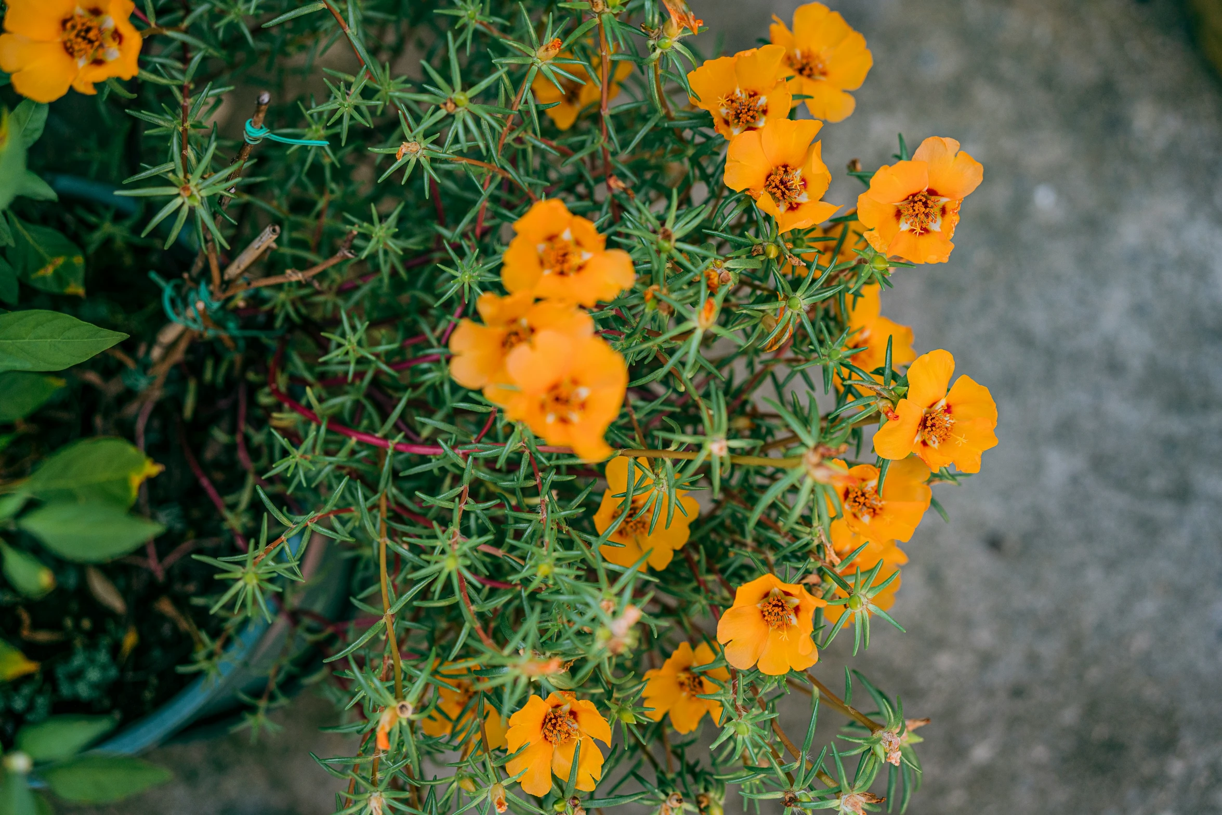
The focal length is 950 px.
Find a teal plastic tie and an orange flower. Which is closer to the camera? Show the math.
Teal plastic tie: at (283, 140), depth ≈ 28.4 cm
Orange flower: at (506, 338), depth ≈ 25.5 cm
Compare the depths: 25.5 < 28.4
Answer: orange flower
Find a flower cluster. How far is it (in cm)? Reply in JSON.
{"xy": [550, 332], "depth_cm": 22.8}
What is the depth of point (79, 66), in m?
0.281
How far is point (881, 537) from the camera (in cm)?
31.1
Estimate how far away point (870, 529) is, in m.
0.310
